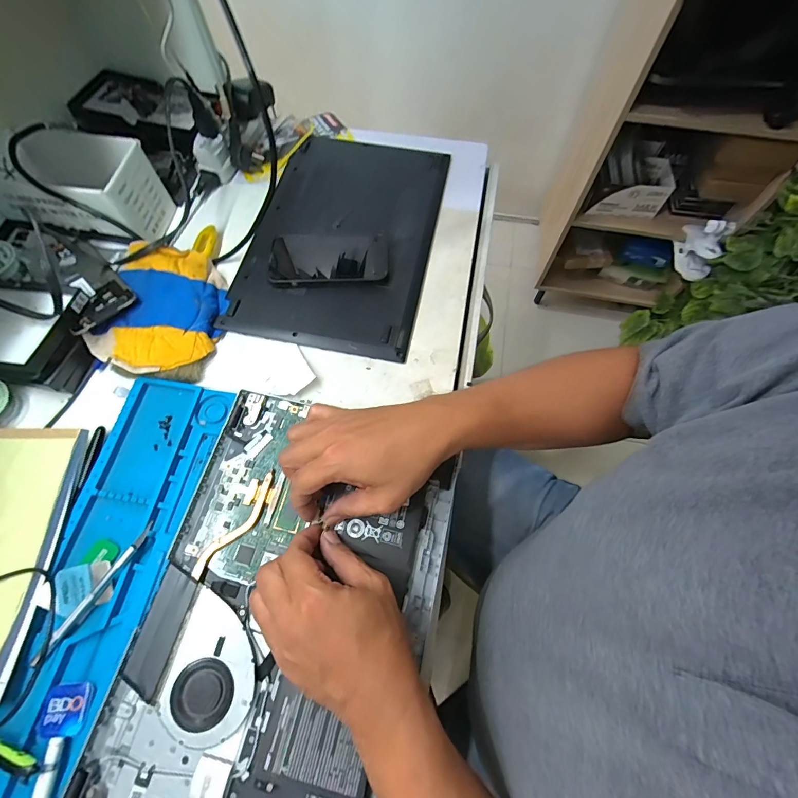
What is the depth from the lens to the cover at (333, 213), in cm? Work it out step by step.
Edge pixels: (358, 142), (312, 346)
Physical size across the view: about 28.6 cm
Size in the image = sqrt((358 - 312)^2 + (346 - 142)^2) = 209 px
Focal length: about 390 px
Distance = focal length * physical size / size in the image = 390 * 28.6 / 209 = 53.4 cm
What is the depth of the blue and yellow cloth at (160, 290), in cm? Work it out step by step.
Edge pixels: (212, 226), (98, 359)
Physical size across the view: about 21.2 cm
Size in the image = sqrt((212 - 98)^2 + (359 - 226)^2) = 175 px
Distance = focal length * physical size / size in the image = 390 * 21.2 / 175 = 47.2 cm
